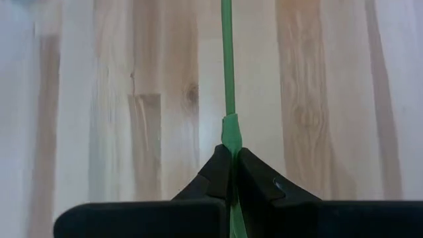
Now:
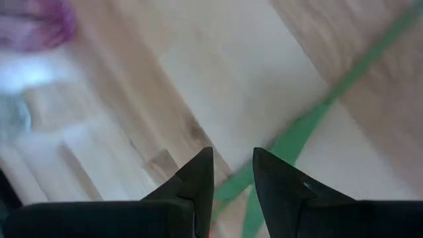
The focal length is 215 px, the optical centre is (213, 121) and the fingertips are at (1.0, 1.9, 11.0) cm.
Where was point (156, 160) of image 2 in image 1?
[145, 97]
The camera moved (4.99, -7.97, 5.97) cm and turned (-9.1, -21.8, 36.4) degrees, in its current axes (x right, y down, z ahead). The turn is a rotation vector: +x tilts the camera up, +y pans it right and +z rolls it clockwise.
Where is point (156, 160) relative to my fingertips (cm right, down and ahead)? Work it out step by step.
Same point in image 1: (145, 97)
Lens distortion: small
With the camera's turn undone = (145, 97) rotated by (9.1, 21.8, -36.4) degrees = (212, 85)
Disparity in y = 85 − 160 = -75 px
Pixels from centre = 85 − 121 = -36 px
Depth = (focal length × move down − pixels from centre × move ahead) / disparity = (215 × (-7.97) − (-36) × 5.97) / (-75) = (-1713.55 − (-214.92)) / (-75) = -1498.63 / (-75) = 20.0 cm
Right of the camera = (x − centre x) × depth / focal length = (156 − 213) × 20.0 / 215 = -5.3 cm
Down from the camera = (y − centre y) × depth / focal length = (160 − 121) × 20.0 / 215 = 3.6 cm
From the fingertips = (right, down, depth) − fingertips = (-5.3, 3.6, 20.0) − (1.0, 1.9, 11.0) = (-6.3, 1.7, 9.0) cm
Would the fingertips close on that exact spot? no
